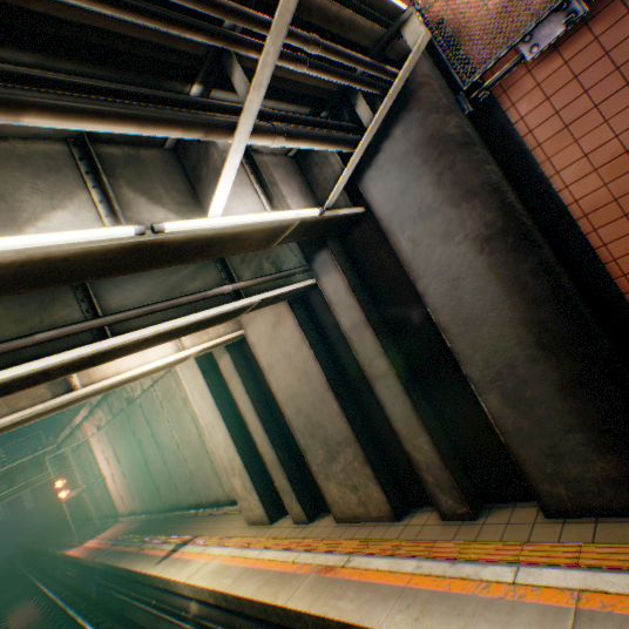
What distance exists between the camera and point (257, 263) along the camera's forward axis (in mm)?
5977

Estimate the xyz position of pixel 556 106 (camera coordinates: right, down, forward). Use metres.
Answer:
(2.63, -2.27, 3.93)

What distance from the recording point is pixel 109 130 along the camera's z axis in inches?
104

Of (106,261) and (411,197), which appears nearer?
(106,261)

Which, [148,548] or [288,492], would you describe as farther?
[148,548]

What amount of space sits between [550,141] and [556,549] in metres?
4.45

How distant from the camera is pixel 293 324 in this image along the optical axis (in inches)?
269

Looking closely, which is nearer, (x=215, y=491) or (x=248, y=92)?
(x=248, y=92)

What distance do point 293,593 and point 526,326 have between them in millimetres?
5251

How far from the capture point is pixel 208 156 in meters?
3.62

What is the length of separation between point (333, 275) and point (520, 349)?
278 centimetres

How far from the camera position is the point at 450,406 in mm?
5571

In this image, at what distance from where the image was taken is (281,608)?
233 inches

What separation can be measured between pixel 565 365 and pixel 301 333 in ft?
13.1

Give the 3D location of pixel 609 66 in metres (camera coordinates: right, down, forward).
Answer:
(2.94, -2.47, 3.57)

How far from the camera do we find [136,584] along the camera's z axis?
11.8m

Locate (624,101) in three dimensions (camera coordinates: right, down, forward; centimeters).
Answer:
(308, -212, 357)

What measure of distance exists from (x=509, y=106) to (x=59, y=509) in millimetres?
47352

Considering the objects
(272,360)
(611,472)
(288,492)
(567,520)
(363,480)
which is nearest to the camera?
(611,472)

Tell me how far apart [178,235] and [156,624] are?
442 inches

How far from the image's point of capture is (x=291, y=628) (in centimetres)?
598

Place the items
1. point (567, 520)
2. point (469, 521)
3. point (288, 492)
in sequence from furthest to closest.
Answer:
point (288, 492) > point (469, 521) > point (567, 520)

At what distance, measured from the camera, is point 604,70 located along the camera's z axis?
3.60 meters
